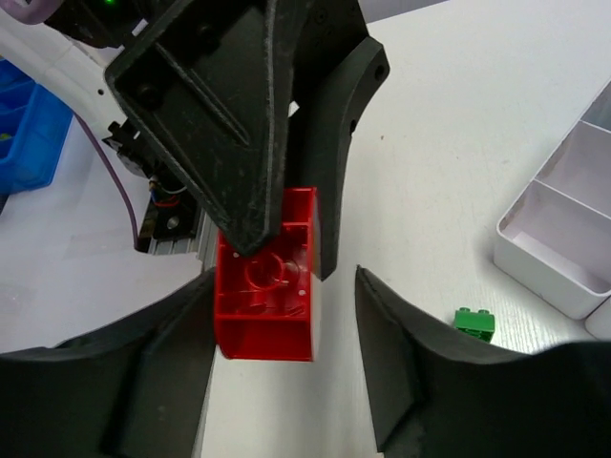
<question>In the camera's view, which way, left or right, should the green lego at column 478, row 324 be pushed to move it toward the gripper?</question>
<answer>Left.</answer>
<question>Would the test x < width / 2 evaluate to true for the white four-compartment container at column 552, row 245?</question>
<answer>No.</answer>
